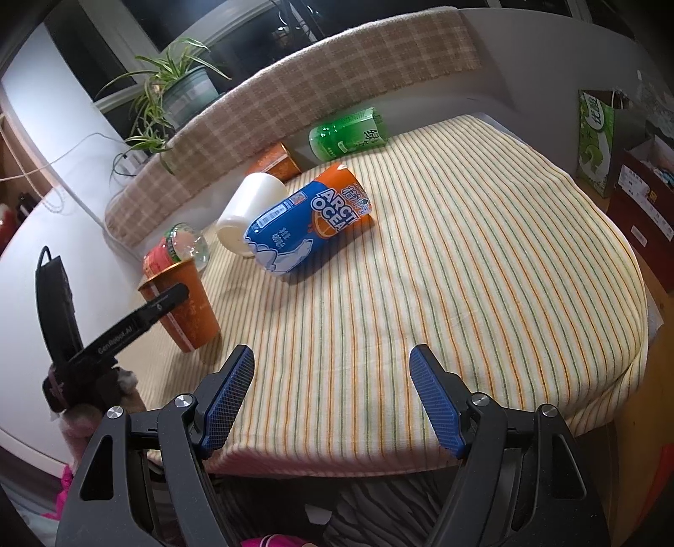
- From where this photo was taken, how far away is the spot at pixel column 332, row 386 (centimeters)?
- 17.8cm
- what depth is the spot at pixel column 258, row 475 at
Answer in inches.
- 7.6in
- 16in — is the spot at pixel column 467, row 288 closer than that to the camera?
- yes
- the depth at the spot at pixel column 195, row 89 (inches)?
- 15.9in
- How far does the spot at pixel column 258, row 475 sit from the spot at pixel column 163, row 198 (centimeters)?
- 55.9cm
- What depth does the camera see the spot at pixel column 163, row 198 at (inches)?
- 18.6in
